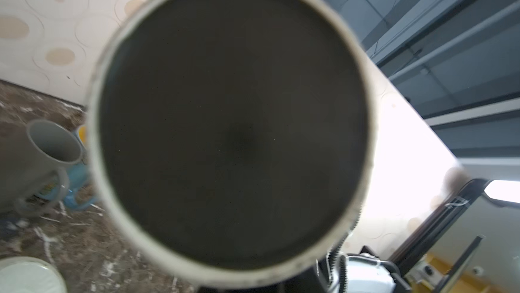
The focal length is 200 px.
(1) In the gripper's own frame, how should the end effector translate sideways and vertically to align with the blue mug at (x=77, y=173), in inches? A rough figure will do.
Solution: Left 13 inches and down 6 inches.
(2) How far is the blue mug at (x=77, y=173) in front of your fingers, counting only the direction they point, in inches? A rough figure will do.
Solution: 9 inches.
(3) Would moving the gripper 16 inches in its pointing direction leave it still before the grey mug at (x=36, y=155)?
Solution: No.
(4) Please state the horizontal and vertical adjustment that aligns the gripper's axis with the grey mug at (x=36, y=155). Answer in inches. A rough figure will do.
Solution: Left 12 inches and down 3 inches.
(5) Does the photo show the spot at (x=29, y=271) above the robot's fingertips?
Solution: No.
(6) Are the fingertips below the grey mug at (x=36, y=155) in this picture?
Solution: Yes.
